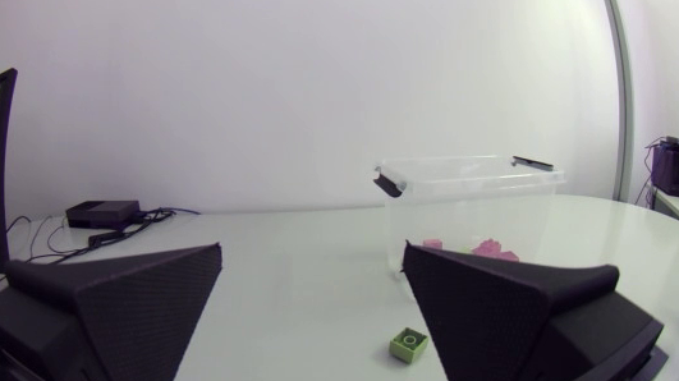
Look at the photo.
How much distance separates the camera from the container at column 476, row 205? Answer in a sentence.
The estimated depth of the container at column 476, row 205 from the camera is 33.9 centimetres.
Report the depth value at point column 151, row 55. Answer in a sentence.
The image puts point column 151, row 55 at a depth of 64.2 centimetres.
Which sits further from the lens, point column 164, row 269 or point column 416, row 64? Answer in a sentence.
Comparing point column 416, row 64 with point column 164, row 269, the object at greater depth is point column 416, row 64.
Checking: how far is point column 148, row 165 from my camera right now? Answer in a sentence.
From where the picture was taken, point column 148, row 165 is about 72.4 centimetres away.
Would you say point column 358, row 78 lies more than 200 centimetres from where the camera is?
nope
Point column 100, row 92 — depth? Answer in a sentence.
Relative to the camera, point column 100, row 92 sits at a depth of 64.1 centimetres.
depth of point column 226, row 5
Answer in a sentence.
In camera coordinates, point column 226, row 5 has a depth of 63.7 centimetres.
